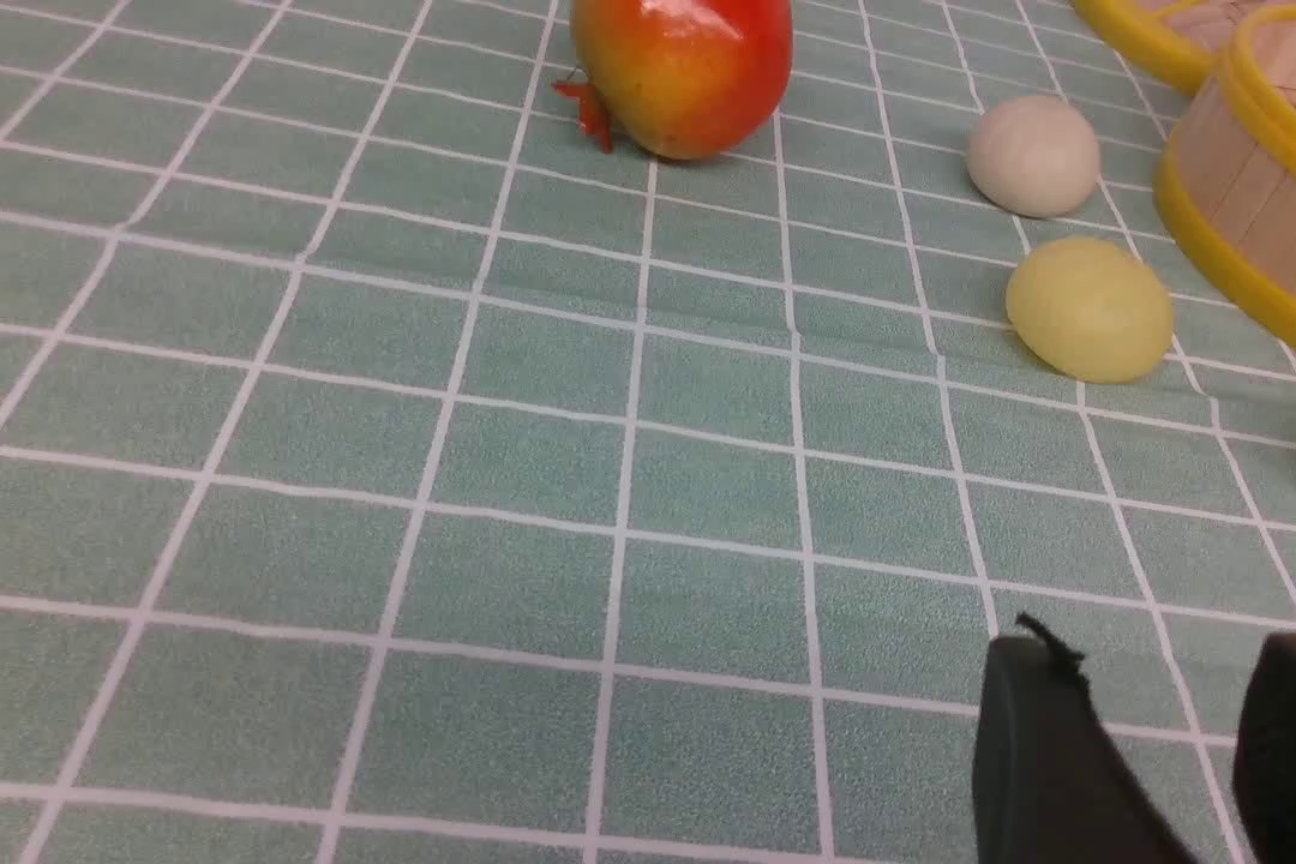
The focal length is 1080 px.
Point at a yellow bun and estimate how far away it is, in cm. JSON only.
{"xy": [1090, 304], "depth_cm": 35.3}
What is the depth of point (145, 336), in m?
0.284
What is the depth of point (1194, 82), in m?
0.569
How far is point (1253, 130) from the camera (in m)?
0.414
